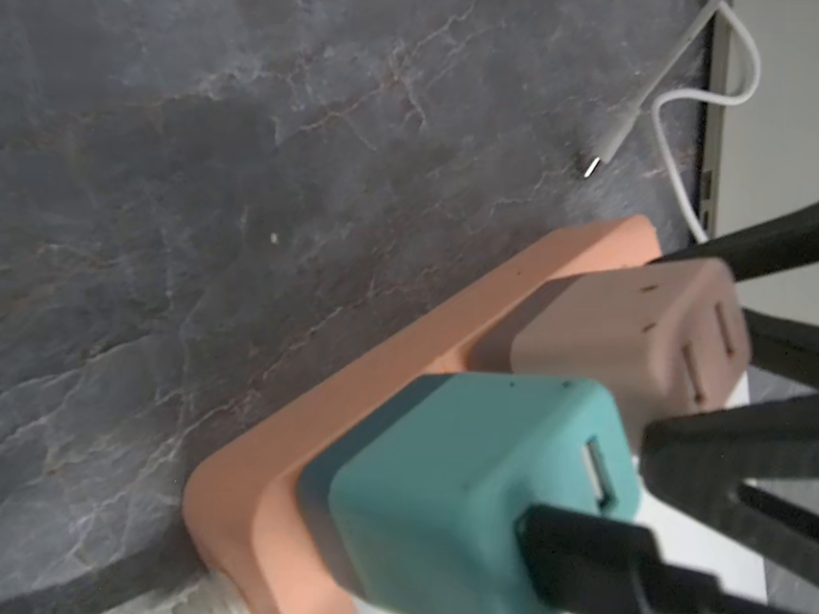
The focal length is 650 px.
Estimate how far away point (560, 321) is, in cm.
13.3
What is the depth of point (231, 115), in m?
0.143
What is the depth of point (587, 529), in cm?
8.5
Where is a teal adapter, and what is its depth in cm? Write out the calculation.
Position in the image: (415, 496)
Edges: (384, 609), (553, 377)
Size in pixels = √((553 - 384)² + (609 - 377)²) = 287 px
Physical size ≈ 4.5 cm
Depth = focal length · physical size / size in pixels = 650 · 4.5 / 287 = 10.2 cm
